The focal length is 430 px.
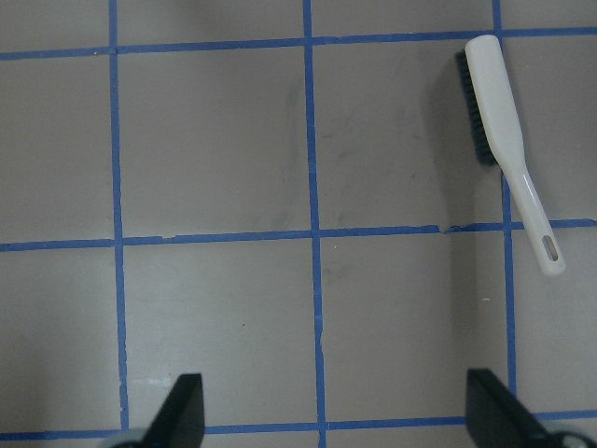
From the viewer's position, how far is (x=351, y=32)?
53.0 cm

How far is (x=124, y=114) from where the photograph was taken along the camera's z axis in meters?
0.531

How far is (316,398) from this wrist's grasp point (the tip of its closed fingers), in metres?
0.406

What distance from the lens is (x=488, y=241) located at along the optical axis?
1.746 ft

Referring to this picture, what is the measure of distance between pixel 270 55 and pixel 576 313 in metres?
0.493

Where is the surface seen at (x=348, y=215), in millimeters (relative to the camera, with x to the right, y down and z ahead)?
(60, -13, 532)

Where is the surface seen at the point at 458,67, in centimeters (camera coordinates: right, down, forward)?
(19.4, -19.3, 52.9)

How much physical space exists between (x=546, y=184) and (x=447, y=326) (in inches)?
8.36

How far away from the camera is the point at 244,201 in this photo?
1.748 feet

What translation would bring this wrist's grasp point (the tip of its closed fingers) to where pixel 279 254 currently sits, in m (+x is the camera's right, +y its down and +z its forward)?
(-0.037, -0.022, 0.373)

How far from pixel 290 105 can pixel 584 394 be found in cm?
50.9

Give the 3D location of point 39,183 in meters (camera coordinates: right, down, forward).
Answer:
(-0.320, -0.052, 0.532)

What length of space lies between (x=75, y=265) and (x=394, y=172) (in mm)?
409

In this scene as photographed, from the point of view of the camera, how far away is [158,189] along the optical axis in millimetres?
533

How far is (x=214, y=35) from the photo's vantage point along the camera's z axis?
530mm

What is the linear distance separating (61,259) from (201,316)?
7.38 inches

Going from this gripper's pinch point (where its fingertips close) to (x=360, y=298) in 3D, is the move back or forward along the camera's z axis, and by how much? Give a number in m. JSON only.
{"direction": "forward", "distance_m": 0.373}

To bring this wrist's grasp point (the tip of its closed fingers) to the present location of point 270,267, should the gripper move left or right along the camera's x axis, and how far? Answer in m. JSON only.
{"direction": "left", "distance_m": 0.049}

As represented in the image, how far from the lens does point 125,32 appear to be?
1.739 feet

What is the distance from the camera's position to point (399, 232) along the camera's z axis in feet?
1.746

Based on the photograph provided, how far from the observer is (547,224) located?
0.455 meters

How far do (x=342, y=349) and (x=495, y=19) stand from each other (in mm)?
447
